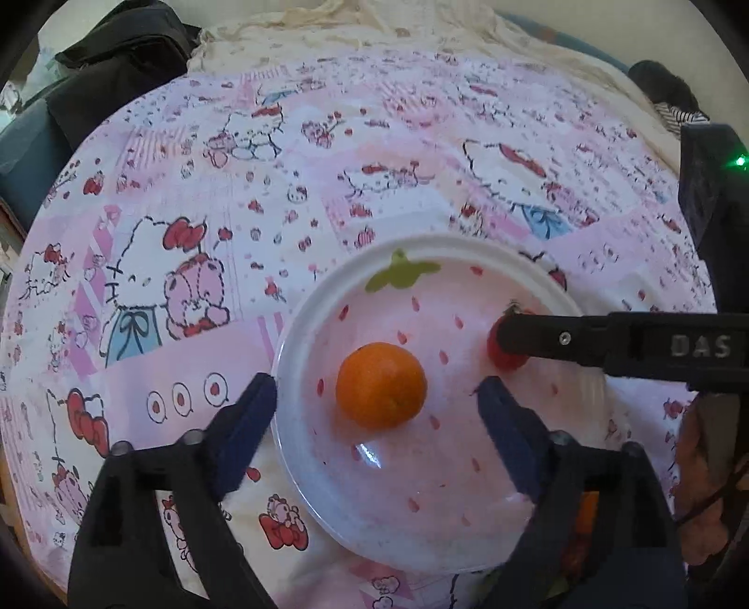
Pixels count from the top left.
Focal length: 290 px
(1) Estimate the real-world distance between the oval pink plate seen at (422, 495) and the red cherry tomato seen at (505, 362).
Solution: ~9.0 centimetres.
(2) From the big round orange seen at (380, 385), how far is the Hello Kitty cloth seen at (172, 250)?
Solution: ~17.7 centimetres.
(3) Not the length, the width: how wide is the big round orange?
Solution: ~4.2 centimetres.
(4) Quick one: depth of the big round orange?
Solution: ~12.0 centimetres.
